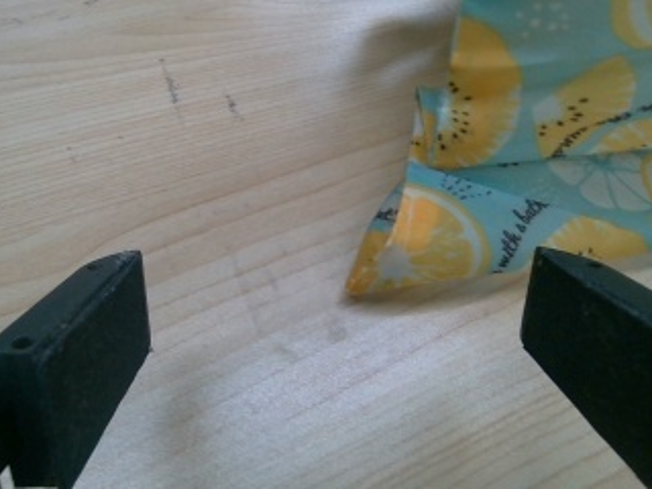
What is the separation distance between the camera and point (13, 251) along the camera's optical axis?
13.5cm

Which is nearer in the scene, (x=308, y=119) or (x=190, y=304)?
(x=190, y=304)

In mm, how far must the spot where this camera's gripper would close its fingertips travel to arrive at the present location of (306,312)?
24

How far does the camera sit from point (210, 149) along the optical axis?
163 mm

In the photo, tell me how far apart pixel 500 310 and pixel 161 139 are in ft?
0.43

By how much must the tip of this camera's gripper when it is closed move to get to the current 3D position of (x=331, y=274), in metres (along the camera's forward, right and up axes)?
(0.027, 0.001, -0.002)

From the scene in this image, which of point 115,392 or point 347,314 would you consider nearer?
point 115,392

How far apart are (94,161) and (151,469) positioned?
108 millimetres

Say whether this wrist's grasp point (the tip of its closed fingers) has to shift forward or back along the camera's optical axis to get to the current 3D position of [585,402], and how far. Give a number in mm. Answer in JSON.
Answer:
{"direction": "back", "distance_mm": 31}

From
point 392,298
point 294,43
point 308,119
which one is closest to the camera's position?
point 392,298

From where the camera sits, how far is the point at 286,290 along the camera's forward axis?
13.7 centimetres

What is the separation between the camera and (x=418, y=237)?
123mm

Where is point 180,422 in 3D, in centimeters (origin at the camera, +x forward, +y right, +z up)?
(11.4, -3.9, -4.7)

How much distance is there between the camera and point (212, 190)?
15.4 centimetres

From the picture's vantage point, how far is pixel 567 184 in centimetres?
14.8

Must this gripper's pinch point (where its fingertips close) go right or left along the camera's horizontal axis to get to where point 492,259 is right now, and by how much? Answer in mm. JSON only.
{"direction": "right", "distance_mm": 47}

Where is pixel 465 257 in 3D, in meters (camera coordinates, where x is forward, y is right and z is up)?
(0.127, 0.039, -0.004)

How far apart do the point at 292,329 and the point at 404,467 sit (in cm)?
4.7

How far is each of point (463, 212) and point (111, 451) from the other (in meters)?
0.11

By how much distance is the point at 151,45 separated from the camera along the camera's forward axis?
0.19 meters

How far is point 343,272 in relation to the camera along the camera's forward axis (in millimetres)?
142

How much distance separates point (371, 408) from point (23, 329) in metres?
0.09

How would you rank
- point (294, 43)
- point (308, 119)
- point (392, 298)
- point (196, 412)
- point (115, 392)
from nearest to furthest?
1. point (115, 392)
2. point (196, 412)
3. point (392, 298)
4. point (308, 119)
5. point (294, 43)

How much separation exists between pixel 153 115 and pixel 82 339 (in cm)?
12.6

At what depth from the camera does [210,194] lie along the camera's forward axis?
0.501 feet

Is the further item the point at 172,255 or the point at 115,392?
the point at 172,255

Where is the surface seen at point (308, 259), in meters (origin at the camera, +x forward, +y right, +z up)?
(0.143, -0.006, -0.005)
